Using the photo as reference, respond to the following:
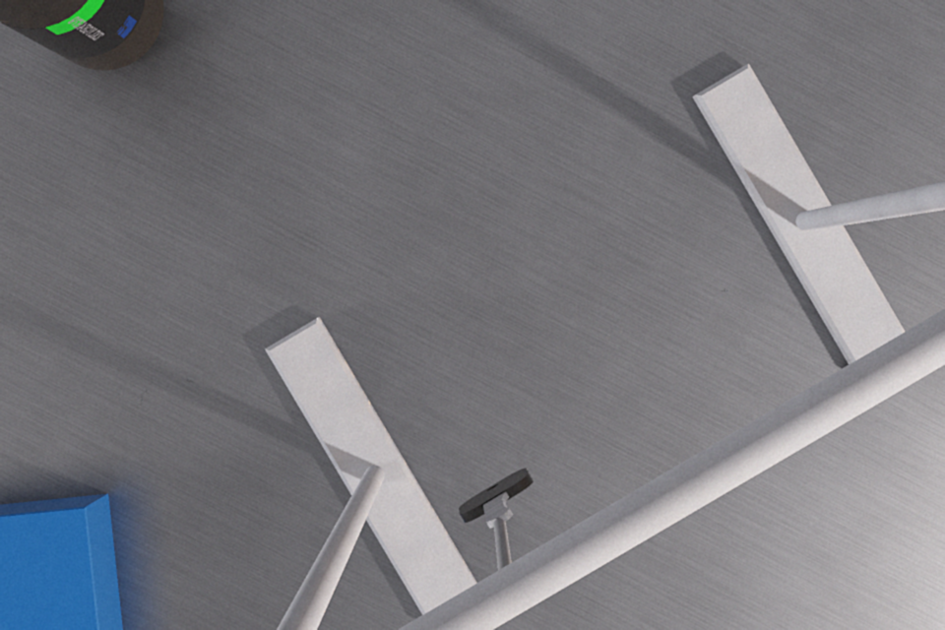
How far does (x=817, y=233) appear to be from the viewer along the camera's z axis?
689 mm

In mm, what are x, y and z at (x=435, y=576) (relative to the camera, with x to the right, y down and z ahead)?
(-18, 127, 693)

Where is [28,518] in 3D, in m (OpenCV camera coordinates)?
(-0.207, 0.095, 0.662)

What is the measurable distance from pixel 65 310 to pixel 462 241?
199 mm

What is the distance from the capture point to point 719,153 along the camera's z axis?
0.700 m

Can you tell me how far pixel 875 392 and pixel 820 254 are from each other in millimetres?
425

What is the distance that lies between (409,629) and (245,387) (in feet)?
1.428

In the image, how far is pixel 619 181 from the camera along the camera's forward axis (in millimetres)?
700

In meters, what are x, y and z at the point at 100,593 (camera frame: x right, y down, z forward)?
(-0.176, 0.132, 0.672)

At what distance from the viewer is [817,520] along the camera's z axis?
0.704 metres

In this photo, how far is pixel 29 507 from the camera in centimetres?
68.0

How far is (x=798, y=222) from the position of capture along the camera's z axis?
2.242ft

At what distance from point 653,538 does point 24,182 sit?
35.7cm

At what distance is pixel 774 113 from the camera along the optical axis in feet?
2.256

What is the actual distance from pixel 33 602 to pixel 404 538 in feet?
0.576

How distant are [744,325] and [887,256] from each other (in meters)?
0.078

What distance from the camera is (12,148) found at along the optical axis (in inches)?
27.55

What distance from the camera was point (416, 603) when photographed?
0.695m
